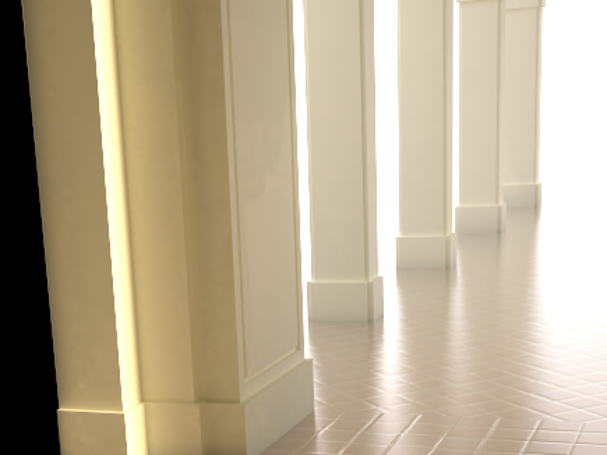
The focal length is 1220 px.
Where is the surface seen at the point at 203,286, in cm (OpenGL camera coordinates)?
(-68, -39, -835)

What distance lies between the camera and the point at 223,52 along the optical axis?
8137 mm

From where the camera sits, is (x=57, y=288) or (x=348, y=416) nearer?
(x=57, y=288)

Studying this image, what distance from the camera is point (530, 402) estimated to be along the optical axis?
31.9ft

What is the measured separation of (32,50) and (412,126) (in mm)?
9477

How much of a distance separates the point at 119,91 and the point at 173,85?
1.29 feet

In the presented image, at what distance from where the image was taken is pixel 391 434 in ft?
29.4

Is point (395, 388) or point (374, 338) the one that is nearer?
point (395, 388)

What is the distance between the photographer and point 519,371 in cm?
1079

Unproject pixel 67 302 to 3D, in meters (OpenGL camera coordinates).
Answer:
(-1.59, -0.49, -8.25)

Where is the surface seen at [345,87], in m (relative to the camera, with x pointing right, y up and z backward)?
(0.41, 1.41, -13.29)

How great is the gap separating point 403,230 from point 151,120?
368 inches

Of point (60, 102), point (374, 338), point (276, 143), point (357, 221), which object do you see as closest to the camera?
point (60, 102)

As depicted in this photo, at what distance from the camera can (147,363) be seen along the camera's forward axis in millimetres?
8451

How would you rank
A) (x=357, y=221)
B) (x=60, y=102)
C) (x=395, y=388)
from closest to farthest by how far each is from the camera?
(x=60, y=102), (x=395, y=388), (x=357, y=221)

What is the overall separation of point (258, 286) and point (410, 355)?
3.32 metres

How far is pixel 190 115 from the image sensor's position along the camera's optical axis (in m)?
8.24

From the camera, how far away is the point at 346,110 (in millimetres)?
13316

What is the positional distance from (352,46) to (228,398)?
5.75 m

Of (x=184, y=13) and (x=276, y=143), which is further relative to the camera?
(x=276, y=143)

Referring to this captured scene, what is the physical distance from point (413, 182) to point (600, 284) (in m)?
3.10

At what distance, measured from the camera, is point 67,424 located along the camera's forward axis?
27.3 feet

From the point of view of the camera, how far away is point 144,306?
8406mm
